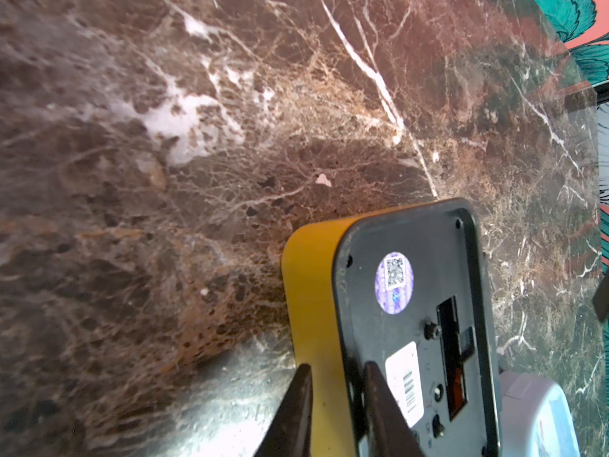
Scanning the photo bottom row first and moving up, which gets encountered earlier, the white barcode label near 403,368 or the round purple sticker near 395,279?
the white barcode label

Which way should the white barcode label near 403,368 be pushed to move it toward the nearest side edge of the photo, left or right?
right

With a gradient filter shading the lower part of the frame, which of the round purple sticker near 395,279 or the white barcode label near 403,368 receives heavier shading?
the white barcode label

